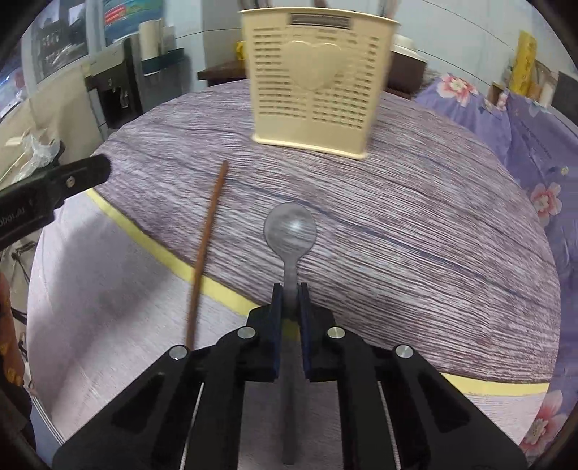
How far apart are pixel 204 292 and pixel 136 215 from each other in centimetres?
11.0

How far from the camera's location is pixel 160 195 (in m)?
0.184

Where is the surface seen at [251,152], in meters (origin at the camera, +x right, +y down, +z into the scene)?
(-0.040, -0.087, 0.223)

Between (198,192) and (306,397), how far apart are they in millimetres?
178

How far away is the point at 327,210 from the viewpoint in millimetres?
173

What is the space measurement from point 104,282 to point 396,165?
0.304 metres

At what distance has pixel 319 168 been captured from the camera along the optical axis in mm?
207

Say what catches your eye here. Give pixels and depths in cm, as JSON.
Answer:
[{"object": "translucent grey plastic spoon", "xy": [290, 231], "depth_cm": 15.7}, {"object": "purple-clothed table", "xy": [415, 217], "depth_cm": 17.3}]

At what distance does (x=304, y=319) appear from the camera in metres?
0.086

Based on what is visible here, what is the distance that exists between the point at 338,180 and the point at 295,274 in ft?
0.340

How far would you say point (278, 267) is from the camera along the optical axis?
142 mm

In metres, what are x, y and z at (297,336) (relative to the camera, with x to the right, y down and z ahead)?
(0.004, 0.056, 0.113)

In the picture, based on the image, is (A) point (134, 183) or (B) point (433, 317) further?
(A) point (134, 183)

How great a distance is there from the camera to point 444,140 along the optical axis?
11.33 inches

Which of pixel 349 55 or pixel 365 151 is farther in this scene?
pixel 365 151

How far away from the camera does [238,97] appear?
14.01 inches

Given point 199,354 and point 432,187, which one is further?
point 432,187

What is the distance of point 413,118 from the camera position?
0.334 meters
